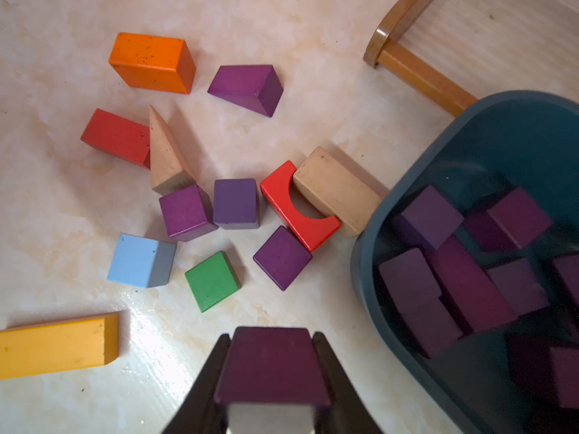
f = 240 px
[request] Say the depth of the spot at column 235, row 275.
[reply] around 18.2 centimetres
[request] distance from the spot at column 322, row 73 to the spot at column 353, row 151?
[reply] around 7.4 centimetres
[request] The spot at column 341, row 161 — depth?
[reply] around 20.6 centimetres
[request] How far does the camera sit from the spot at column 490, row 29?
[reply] around 23.4 centimetres
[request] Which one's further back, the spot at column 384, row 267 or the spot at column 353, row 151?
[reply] the spot at column 353, row 151
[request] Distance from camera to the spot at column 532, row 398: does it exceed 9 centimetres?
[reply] yes
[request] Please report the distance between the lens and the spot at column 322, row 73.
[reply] around 22.0 centimetres
